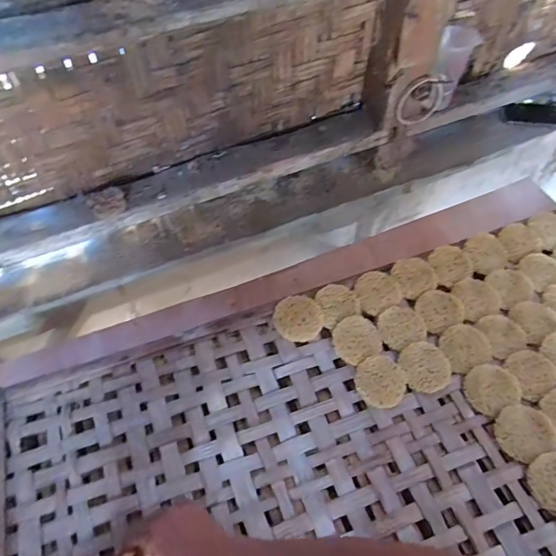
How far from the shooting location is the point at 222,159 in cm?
80.2

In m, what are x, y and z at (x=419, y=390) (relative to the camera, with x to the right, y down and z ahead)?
(0.211, 0.168, 0.665)

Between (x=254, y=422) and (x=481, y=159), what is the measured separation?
741 mm

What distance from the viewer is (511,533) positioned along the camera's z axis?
563 millimetres

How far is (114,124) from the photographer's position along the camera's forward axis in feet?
2.210

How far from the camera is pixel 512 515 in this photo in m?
0.574

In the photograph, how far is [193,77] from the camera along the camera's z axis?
2.174 ft

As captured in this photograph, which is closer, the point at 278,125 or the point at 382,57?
the point at 382,57

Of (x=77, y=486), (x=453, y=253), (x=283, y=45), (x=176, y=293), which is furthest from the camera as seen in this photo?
(x=176, y=293)

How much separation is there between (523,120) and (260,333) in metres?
0.793

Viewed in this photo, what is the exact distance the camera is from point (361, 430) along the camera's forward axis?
64.0cm

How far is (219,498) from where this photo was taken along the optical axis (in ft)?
1.944

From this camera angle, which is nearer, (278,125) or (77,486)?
(77,486)

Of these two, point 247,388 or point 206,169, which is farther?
point 206,169

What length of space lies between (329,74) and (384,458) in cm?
63.5

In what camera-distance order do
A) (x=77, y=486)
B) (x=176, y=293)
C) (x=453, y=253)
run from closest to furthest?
(x=77, y=486)
(x=453, y=253)
(x=176, y=293)

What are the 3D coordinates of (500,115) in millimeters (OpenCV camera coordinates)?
(508, -371, 991)

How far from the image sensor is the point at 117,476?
602 mm

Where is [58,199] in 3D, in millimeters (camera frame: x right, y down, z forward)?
(-374, -134, 731)

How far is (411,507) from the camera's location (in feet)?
1.913

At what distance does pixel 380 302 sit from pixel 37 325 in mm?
604

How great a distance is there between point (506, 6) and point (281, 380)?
2.629 feet

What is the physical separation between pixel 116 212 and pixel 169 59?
257 millimetres
